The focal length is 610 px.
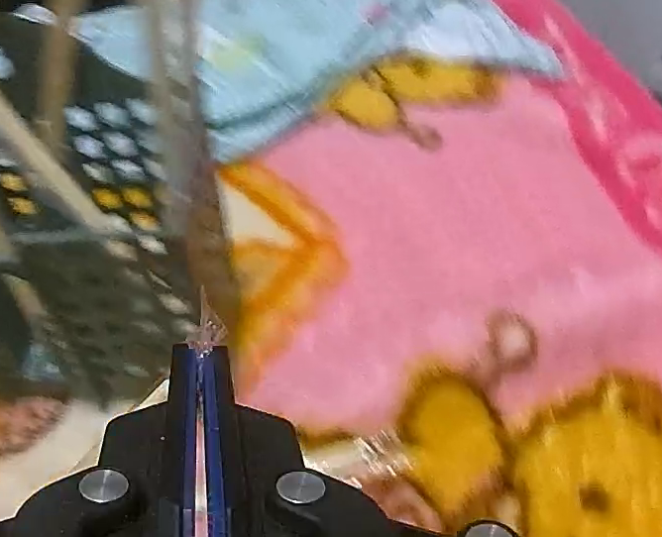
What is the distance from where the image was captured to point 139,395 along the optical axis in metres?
0.261

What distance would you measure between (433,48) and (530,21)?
0.110 meters

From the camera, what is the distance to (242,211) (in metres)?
0.345

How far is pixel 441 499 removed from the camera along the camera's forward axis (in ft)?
0.744

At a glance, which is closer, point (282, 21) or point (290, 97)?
point (290, 97)

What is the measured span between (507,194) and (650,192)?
0.094 m

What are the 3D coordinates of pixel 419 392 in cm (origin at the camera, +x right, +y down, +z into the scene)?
(3.9, 5.3, 25.6)

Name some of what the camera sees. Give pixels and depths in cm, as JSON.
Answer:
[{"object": "dark green perforated basket", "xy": [6, 259], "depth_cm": 19.3}, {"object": "crumpled light blue cloth", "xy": [303, 41], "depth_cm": 44.2}]

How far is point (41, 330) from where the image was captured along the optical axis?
0.224m

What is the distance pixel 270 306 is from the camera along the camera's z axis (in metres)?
0.297

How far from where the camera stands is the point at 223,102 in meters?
0.398

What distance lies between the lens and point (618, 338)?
0.871 feet

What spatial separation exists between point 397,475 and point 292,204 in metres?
0.171

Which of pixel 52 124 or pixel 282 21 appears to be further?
pixel 282 21

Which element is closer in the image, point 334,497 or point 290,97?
point 334,497

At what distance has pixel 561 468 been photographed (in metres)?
0.231

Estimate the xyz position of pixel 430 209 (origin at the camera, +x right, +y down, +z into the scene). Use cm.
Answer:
(5.6, -3.2, 33.6)

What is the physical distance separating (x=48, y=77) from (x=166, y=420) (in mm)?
170
